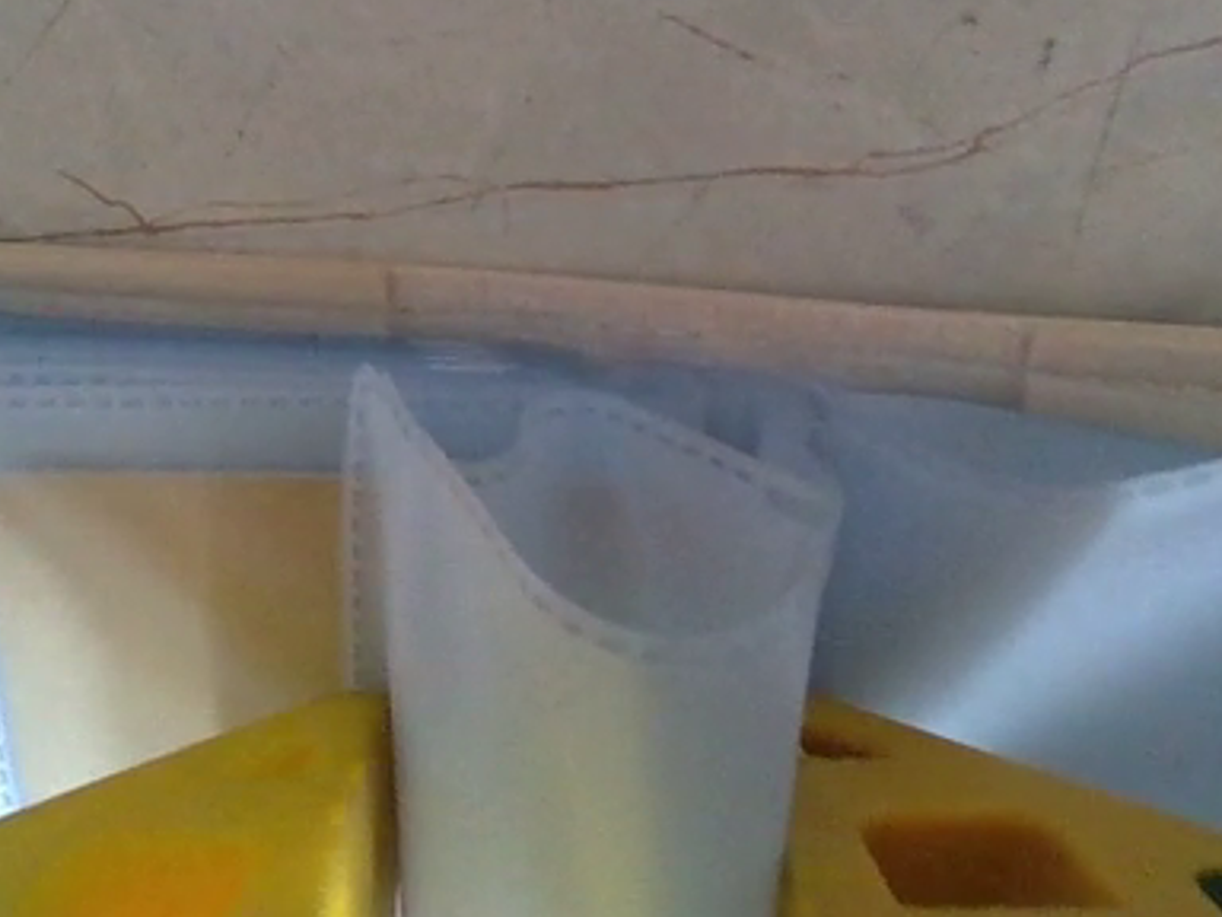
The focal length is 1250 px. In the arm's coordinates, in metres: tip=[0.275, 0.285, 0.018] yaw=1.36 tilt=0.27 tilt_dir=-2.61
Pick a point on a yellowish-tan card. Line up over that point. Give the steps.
Yellowish-tan card: pixel (151, 584)
Spot straight below the gripper: (552, 756)
Error right in the image ≈ -0.029 m
Error up in the image ≈ 0.013 m
Image right, in the arm's axes = (cos(yaw), sin(yaw)) = (cos(1.36), sin(1.36)) = (0.209, 0.978)
Image up, in the arm's axes = (-sin(yaw), cos(yaw)) = (-0.978, 0.209)
Move = error right × image right + error up × image up = -0.029 × (0.209, 0.978) + 0.013 × (-0.978, 0.209) = (-0.019, -0.026) m
New position = tip + move = (0.275, 0.285) + (-0.019, -0.026) = (0.256, 0.259) m
Length of the move = √((-0.019)² + (-0.026)²) = 0.032 m
Already lined up (within 0.02 m)? 0.032 ≥ 0.02, so no
